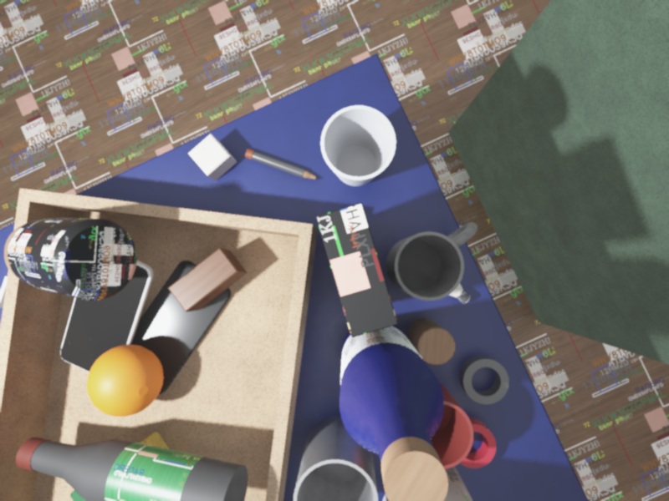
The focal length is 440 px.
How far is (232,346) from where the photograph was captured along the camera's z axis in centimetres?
50.9

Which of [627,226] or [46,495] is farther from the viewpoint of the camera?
[627,226]

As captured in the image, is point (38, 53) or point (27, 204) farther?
point (38, 53)

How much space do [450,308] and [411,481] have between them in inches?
12.50

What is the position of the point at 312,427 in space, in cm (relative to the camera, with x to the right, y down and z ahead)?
(-2.6, 20.4, 50.7)

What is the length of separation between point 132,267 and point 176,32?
45.63 inches

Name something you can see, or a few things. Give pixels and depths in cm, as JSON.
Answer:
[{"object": "bottle", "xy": [394, 412], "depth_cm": 26.1}, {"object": "box", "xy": [356, 270], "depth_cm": 32.8}, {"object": "jar", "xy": [72, 256], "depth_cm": 35.9}]

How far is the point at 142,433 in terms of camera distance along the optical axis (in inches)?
20.08

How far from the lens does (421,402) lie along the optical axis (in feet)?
0.924

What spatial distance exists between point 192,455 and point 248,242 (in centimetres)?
22.8

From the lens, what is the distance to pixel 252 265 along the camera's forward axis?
0.511 metres

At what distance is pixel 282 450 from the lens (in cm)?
43.3

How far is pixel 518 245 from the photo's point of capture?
1.145 metres

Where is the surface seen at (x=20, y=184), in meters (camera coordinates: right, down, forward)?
(-0.935, -0.196, 1.312)

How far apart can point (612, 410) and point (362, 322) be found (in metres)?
1.261

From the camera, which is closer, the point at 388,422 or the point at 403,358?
the point at 388,422

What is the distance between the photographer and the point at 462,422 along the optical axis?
0.451 m

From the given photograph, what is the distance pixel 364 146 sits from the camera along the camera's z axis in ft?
1.664
